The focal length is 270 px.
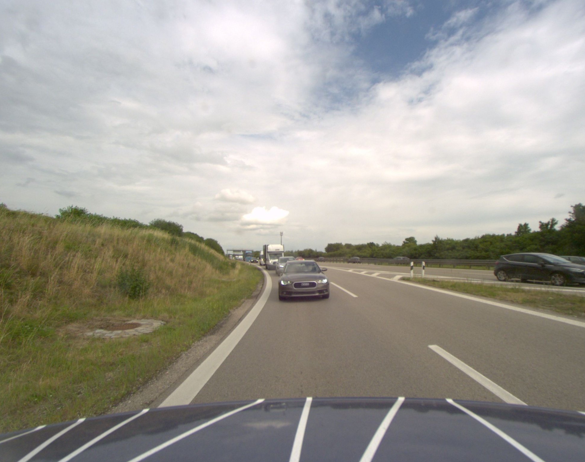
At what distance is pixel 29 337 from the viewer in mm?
5494

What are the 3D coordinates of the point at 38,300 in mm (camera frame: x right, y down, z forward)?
(-6446, 1811, 7244)

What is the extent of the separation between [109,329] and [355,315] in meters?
6.35

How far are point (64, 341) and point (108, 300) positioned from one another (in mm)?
3649

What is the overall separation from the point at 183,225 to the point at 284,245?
154 feet

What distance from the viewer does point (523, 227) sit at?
41.9 meters

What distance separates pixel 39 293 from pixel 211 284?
10808 mm

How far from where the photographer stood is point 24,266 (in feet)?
26.1

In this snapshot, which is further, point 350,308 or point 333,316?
point 350,308

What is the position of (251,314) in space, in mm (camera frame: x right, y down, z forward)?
(-1215, 2562, 8128)

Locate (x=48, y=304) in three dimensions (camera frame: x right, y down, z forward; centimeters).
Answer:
(-624, 193, 727)

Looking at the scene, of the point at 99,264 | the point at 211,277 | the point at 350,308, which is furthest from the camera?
the point at 211,277

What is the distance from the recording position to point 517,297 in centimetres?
884

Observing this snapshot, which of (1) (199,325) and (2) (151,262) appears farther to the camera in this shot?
(2) (151,262)

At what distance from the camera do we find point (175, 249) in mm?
23328

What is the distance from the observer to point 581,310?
6.46 metres

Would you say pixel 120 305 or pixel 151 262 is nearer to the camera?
pixel 120 305

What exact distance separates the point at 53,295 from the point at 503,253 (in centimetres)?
5175

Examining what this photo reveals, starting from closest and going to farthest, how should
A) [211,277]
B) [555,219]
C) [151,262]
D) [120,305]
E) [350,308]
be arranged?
[350,308] < [120,305] < [151,262] < [211,277] < [555,219]

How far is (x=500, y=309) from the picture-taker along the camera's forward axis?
7.23 m

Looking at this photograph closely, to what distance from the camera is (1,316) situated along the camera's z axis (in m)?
5.86

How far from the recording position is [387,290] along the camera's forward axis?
12062 millimetres

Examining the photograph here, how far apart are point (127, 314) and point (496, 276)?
53.7 ft
